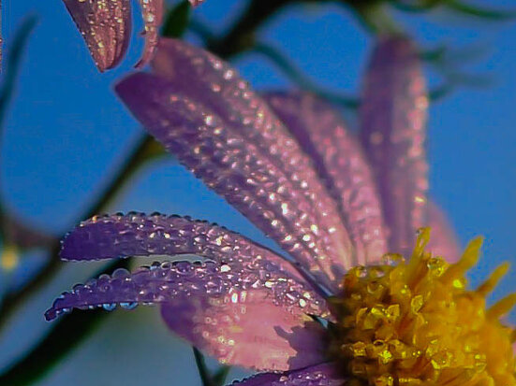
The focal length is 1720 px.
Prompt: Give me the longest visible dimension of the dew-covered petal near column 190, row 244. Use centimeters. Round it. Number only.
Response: 1

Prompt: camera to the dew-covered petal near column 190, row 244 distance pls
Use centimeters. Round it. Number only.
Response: 7

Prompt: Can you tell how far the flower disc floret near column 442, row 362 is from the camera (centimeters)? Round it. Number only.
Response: 8

